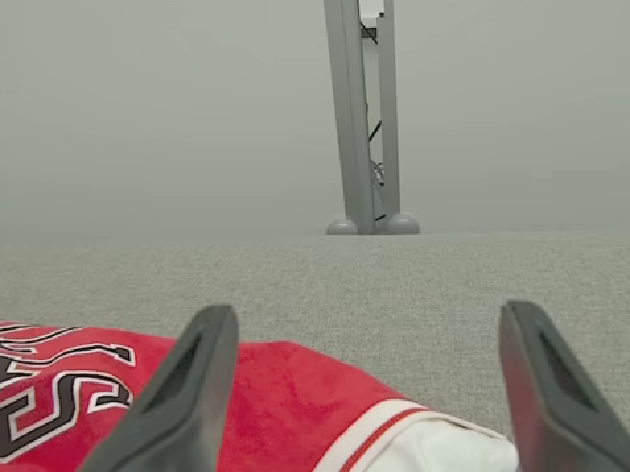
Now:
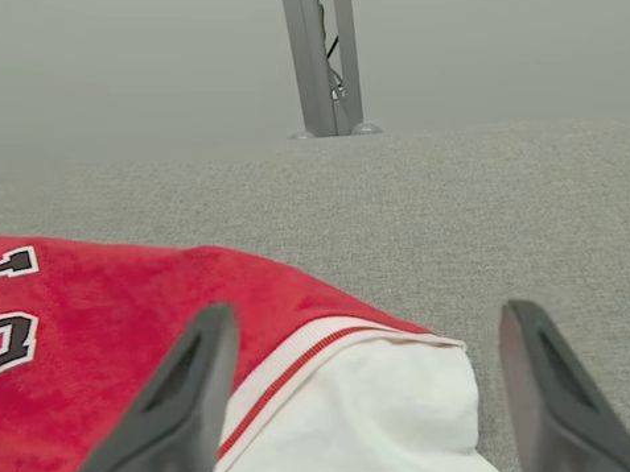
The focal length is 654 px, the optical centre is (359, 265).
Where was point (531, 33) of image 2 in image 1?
[561, 142]
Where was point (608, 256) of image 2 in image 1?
[629, 371]
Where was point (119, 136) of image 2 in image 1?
[172, 214]
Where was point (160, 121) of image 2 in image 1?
[212, 203]
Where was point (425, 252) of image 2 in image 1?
[465, 356]
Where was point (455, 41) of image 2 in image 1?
[490, 146]
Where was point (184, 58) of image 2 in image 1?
[239, 148]
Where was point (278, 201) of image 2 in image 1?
[330, 297]
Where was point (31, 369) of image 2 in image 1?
hidden
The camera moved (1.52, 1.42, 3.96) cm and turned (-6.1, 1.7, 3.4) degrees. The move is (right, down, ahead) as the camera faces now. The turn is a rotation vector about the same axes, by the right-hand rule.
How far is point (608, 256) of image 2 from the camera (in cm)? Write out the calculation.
Match in image 1: (629, 371)
Lens distortion: small
Without the rotation = (629, 371) rotated by (6.1, -1.7, -3.4) degrees = (608, 285)
Shift in y = 285 - 256 = 29 px
Pixels from centre = 285 - 265 = 20 px
Depth = (focal length · move down - pixels from centre · move ahead) / shift = (654 · 1.42 - 20 · 3.96) / 29 = (928.68 - 79.2) / 29 = 849.48 / 29 = 29.3 cm
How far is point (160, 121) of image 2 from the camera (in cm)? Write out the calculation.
Match in image 1: (212, 203)
Lens distortion: small
Without the rotation = (212, 203) rotated by (6.1, -1.7, -3.4) degrees = (183, 141)
Shift in x = 183 - 160 = 23 px
Pixels from centre = 183 - 359 = -176 px
Depth = (focal length · move right - pixels from centre · move ahead) / shift = (654 · 1.52 - (-176) · 3.96) / 23 = (994.08 - (-696.96)) / 23 = 1691.04 / 23 = 73.5 cm
